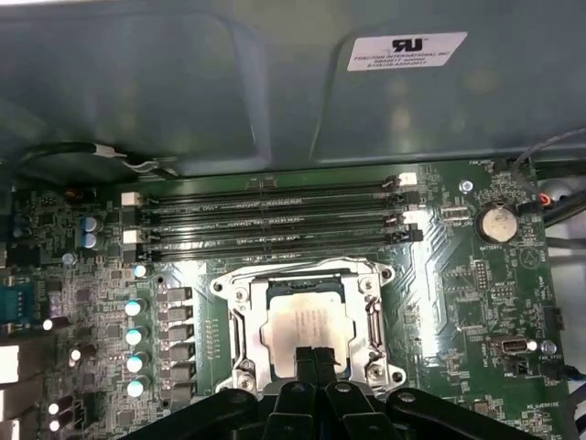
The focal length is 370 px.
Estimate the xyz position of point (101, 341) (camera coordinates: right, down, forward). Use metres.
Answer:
(-0.103, 0.064, 0.197)

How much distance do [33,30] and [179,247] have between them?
0.129 m

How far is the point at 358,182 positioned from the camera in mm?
207

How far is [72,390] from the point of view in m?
0.193

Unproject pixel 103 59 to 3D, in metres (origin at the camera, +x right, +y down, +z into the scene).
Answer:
(-0.052, -0.046, 0.100)

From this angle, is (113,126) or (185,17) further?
(113,126)

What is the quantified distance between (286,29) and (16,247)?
0.588 ft

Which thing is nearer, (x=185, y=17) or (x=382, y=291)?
(x=185, y=17)

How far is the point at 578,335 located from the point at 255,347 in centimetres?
19.3

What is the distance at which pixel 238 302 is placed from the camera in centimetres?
19.6

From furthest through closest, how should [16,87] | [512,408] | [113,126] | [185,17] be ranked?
[512,408] > [113,126] > [16,87] > [185,17]

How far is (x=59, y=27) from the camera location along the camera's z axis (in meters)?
0.086

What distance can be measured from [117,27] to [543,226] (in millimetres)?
231

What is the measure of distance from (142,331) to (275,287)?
7.4 cm

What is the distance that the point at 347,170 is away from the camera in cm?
20.8

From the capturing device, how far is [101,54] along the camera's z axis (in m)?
0.098

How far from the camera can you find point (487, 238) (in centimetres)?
20.5

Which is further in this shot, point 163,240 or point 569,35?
point 163,240

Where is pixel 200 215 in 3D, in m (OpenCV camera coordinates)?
(-0.051, -0.005, 0.204)

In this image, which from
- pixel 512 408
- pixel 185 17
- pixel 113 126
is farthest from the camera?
pixel 512 408

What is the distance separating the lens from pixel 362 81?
0.385 feet

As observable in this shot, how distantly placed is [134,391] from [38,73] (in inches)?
6.07

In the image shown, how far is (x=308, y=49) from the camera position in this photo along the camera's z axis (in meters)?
0.099
